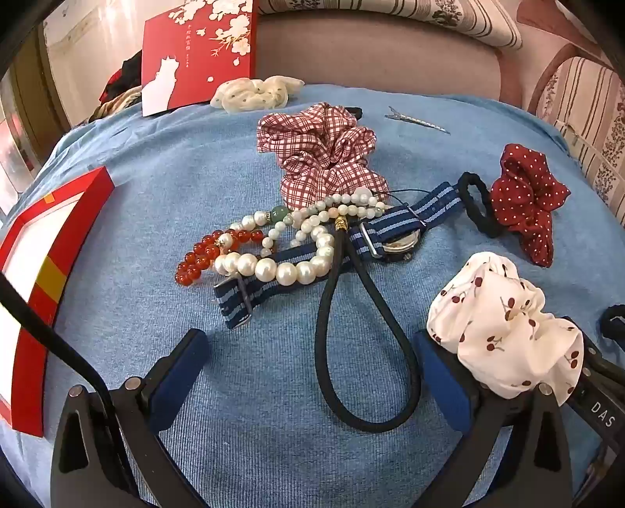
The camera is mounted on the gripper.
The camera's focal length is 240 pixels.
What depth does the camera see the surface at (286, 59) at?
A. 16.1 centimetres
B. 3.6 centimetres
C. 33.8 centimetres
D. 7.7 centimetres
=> C. 33.8 centimetres
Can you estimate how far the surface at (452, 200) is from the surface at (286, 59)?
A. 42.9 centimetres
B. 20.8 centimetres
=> A. 42.9 centimetres
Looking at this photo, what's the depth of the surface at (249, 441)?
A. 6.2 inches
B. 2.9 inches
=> B. 2.9 inches
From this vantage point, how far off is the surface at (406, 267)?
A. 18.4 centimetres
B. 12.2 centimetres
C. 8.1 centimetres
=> B. 12.2 centimetres
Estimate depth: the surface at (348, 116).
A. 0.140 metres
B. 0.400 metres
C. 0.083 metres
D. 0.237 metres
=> A. 0.140 metres
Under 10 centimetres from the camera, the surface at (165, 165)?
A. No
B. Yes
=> A. No
